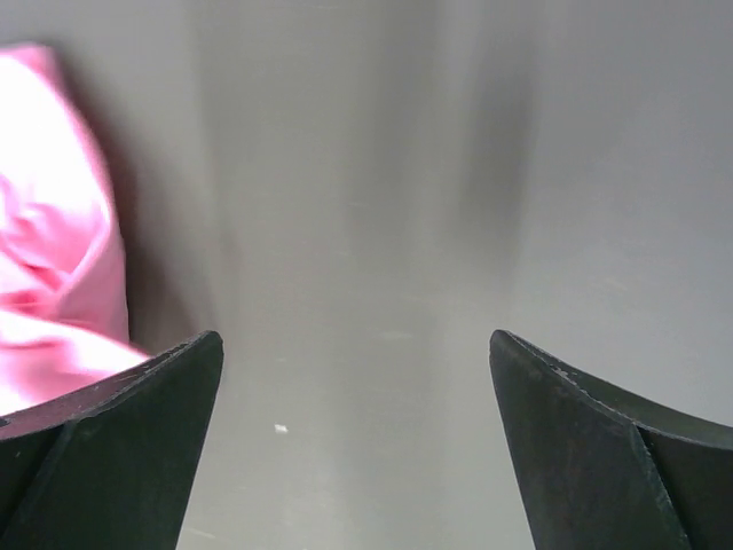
Comparing point [228, 376] with point [222, 96], the nearer to the camera is point [222, 96].
The depth of point [120, 171] is 257 mm.
Going straight from point [222, 96] to point [144, 335] covers 165 mm.
The distance between the lens and point [144, 335] is 295 mm.
